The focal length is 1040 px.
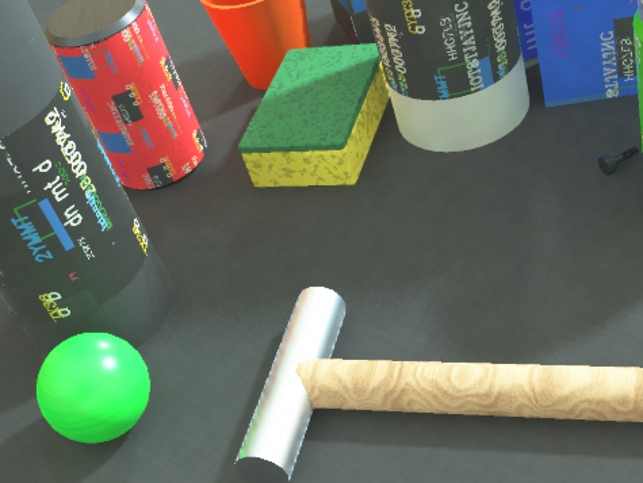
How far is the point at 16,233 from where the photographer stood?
20.84 inches

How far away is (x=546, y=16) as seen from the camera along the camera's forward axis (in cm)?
61.7

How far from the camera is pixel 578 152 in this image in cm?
62.1

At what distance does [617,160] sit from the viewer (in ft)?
1.950

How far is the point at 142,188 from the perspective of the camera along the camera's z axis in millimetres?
705

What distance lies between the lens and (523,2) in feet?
2.229

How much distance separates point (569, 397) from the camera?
46.3 centimetres

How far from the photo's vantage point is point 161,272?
0.612 m

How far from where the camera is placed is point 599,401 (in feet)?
1.503
